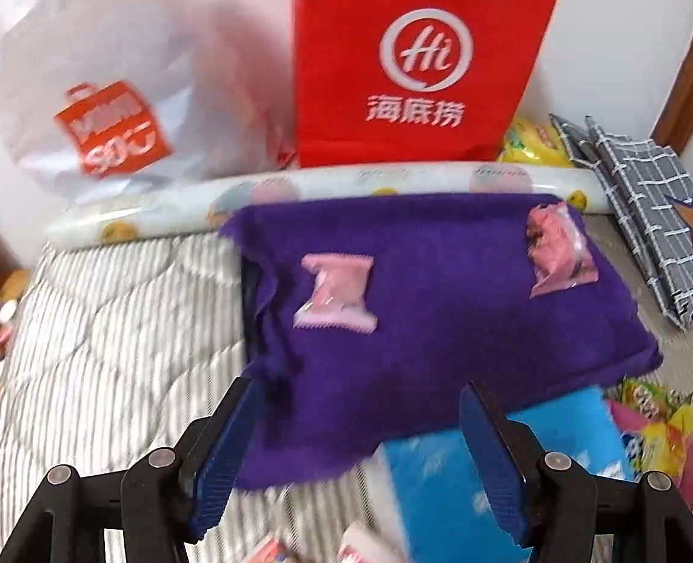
(1) Out of the point at (621, 394) and the point at (528, 269), which one is the farther away?
A. the point at (621, 394) B. the point at (528, 269)
Solution: B
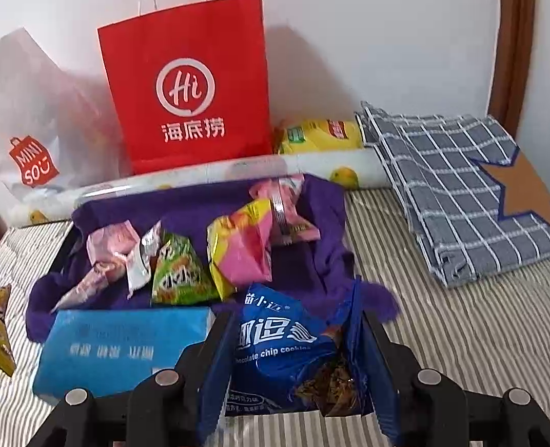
(2) Out of the point at (204, 317) and the point at (468, 154), which one is the farther away?
A. the point at (204, 317) B. the point at (468, 154)
Solution: B
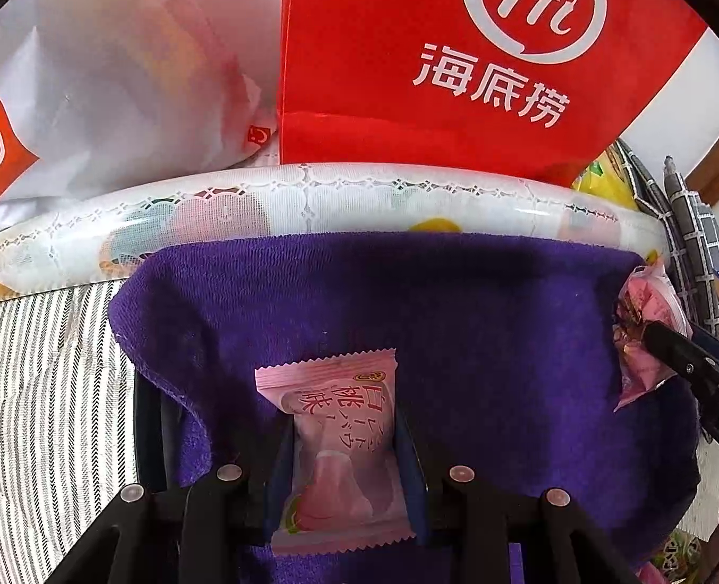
(3) Out of the point at (591, 408) and the point at (228, 332), which one is the farther away?
A. the point at (228, 332) B. the point at (591, 408)
Solution: B
